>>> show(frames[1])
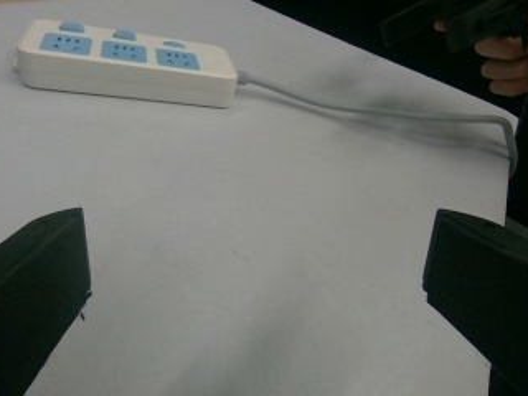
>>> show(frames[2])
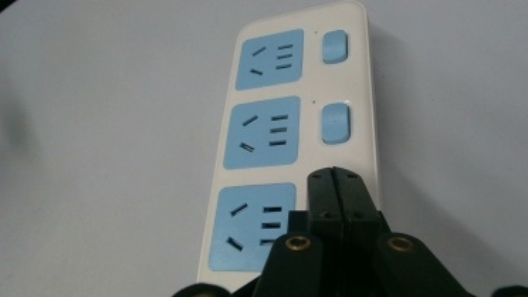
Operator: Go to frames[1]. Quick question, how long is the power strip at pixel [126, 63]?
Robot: I'd put the power strip at pixel [126, 63] at 16.2 centimeters.
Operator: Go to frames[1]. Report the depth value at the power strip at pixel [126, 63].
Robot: About 26.6 centimeters.
